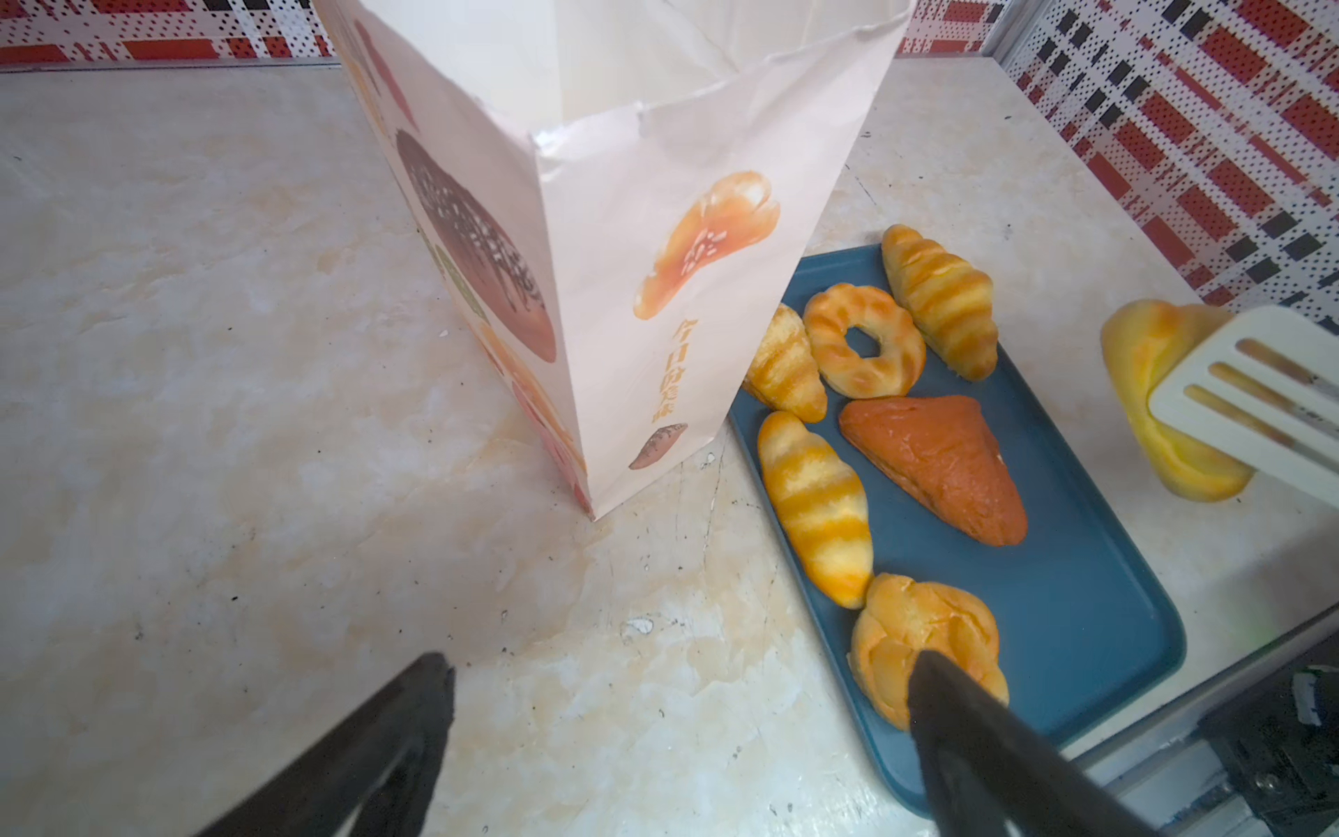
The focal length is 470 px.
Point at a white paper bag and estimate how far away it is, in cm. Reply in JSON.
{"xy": [616, 146], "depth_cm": 9.3}
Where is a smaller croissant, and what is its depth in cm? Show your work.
Location: (941, 289)
Opposite edges: (897, 225), (996, 363)
Apparent size = √((996 − 897)² + (363 − 225)²) = 170 px
Physical size ≈ 14.6 cm
Depth = focal length × physical size / apparent size = 470 × 14.6 / 170 = 40.4 cm
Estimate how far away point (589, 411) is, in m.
0.180
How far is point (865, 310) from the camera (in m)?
0.402
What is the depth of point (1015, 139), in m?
0.605
